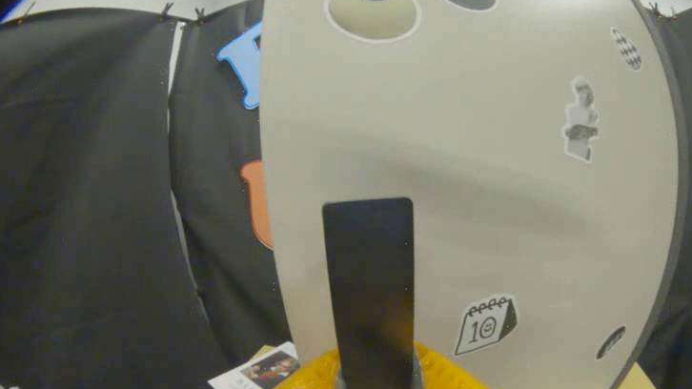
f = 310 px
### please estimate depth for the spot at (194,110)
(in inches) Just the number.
36.9

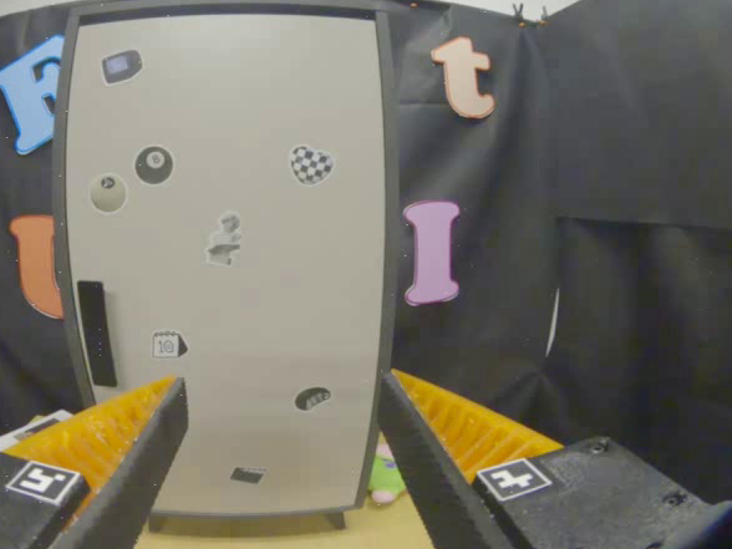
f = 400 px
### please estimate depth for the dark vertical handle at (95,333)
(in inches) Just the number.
14.7

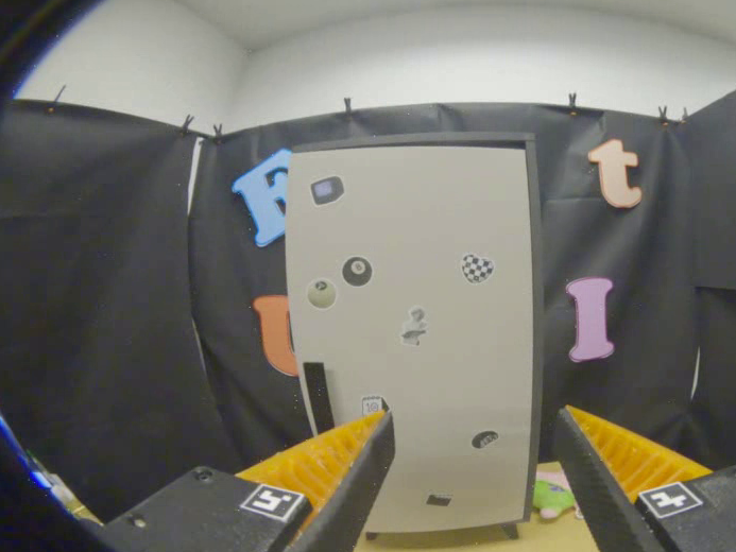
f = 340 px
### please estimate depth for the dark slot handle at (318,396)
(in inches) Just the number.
20.5

